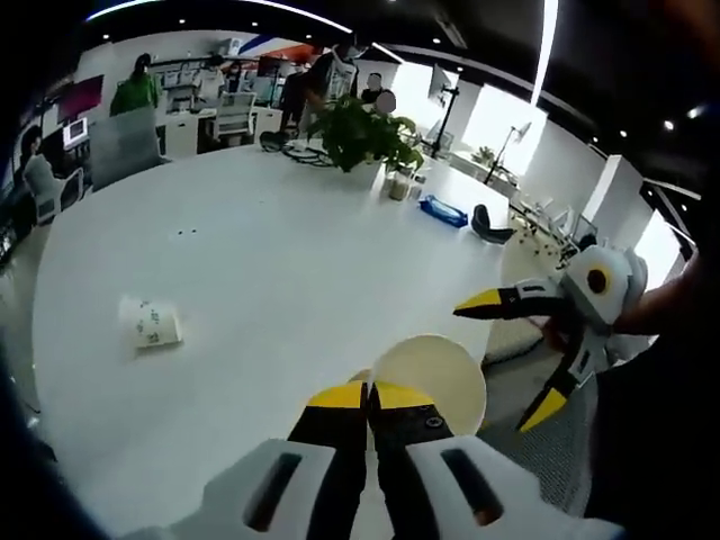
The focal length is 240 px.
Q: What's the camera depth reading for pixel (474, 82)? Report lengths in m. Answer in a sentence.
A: From the viewpoint of this photo, pixel (474, 82) is 3.84 m away.
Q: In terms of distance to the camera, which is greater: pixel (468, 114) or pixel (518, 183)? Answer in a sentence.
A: Of the pair pixel (468, 114) and pixel (518, 183), the one farther out is pixel (468, 114).
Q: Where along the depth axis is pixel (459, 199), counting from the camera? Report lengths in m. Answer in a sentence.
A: Pixel (459, 199) lies at roughly 1.03 m from the camera.
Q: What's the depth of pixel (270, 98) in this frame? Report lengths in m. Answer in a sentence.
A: Seen from the camera, pixel (270, 98) lies at a depth of 2.84 m.
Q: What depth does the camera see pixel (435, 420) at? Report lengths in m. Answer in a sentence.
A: The estimated depth of pixel (435, 420) from the camera is 0.07 m.
